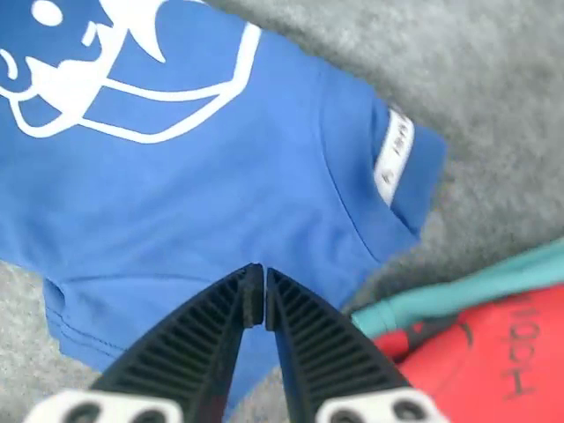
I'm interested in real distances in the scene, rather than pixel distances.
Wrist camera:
Compute the norm of the vector from the spot at 162,240 to the spot at 449,58. Reply in plain English.
The distance from the spot at 162,240 to the spot at 449,58 is 157 millimeters.

please estimate depth for the spot at 449,58
Reply in plain English.
The camera sees the spot at 449,58 at a depth of 176 millimeters.

how far between the spot at 77,233 and the spot at 411,64
Reply in plain English.
The segment joining the spot at 77,233 and the spot at 411,64 has a length of 173 millimeters.

I want to know how far the spot at 178,104 is from the camera. Reply in plain English.
From the viewpoint of this photo, the spot at 178,104 is 171 millimeters away.

